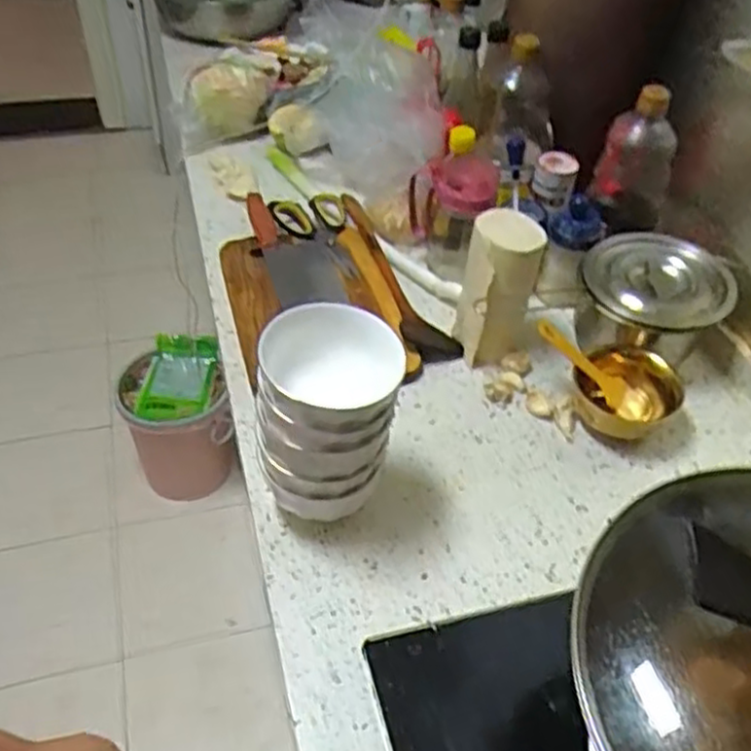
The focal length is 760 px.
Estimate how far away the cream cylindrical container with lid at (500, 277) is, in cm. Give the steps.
Endpoints: (516, 210), (477, 366)
Physical span ≈ 18.5 cm
Span in the image = √((516 − 477)² + (366 − 210)²) = 161 px
Depth = focal length × physical span / span in the image = 760 × 18.5 / 161 = 87.3 cm
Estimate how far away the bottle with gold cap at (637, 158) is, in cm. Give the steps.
Endpoints: (663, 84), (612, 233)
Physical span ≈ 19.5 cm
Span in the image = √((663 − 612)² + (233 − 84)²) = 157 px
Depth = focal length × physical span / span in the image = 760 × 19.5 / 157 = 94.4 cm
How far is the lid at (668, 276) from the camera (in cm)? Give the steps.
Endpoints: (581, 262), (736, 303)
Physical span ≈ 18.9 cm
Span in the image = √((736 − 581)² + (303 − 262)²) = 160 px
Depth = focal length × physical span / span in the image = 760 × 18.9 / 160 = 89.8 cm
